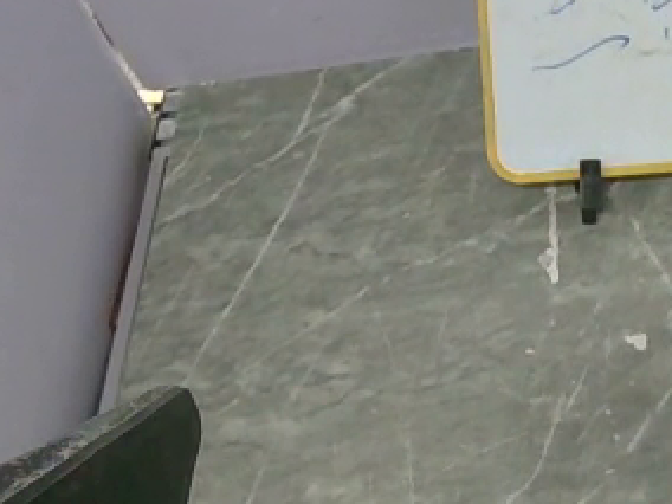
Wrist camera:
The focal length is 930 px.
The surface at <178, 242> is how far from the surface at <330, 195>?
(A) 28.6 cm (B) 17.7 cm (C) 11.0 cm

C

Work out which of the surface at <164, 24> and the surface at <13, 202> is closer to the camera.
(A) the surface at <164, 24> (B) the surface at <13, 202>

B

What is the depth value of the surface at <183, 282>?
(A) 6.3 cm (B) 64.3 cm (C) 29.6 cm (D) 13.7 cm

B

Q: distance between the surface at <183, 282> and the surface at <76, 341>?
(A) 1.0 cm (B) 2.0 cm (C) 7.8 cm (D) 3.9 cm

C

